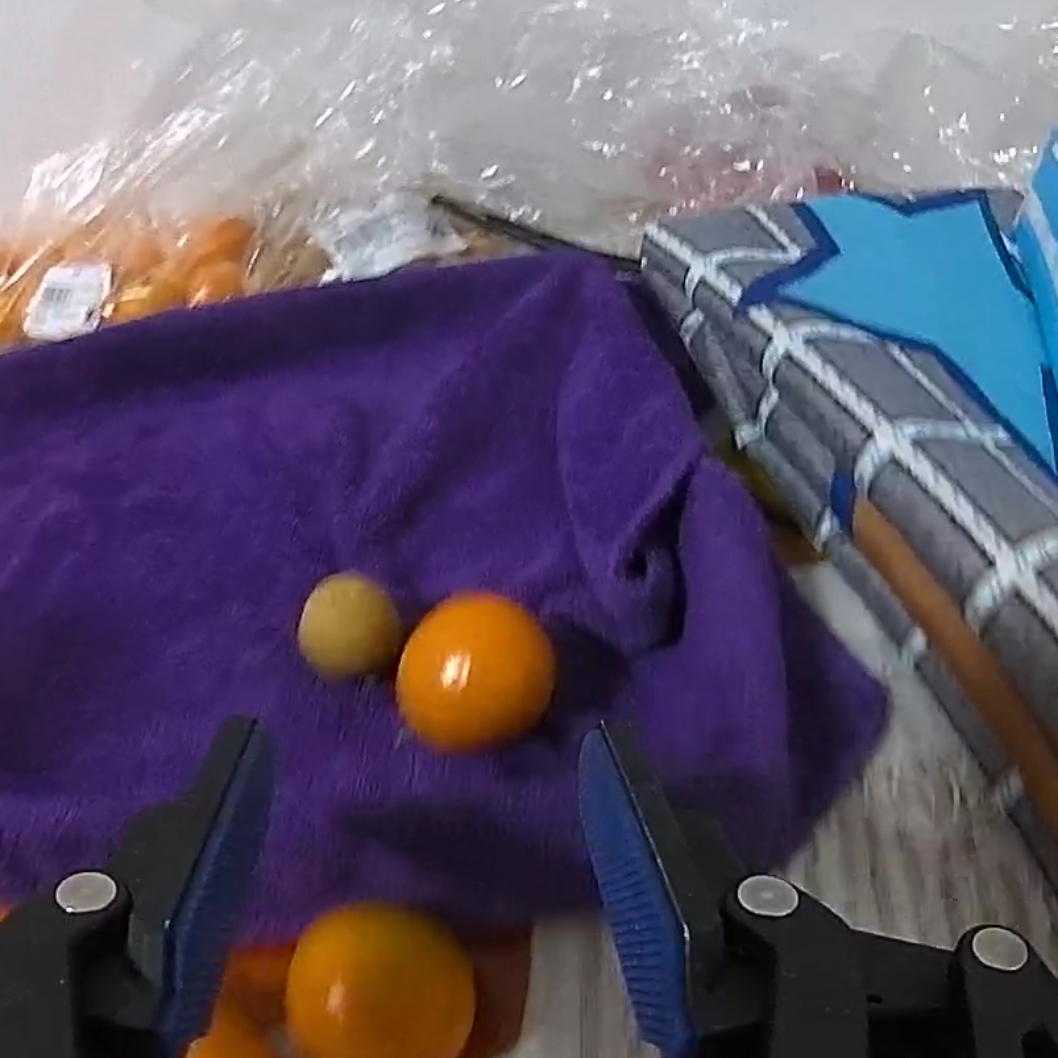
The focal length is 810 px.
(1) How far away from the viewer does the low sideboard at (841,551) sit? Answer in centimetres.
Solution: No low sideboard visible
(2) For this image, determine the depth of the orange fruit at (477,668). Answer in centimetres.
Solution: 15.8 cm
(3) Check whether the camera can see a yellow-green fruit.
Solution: Yep
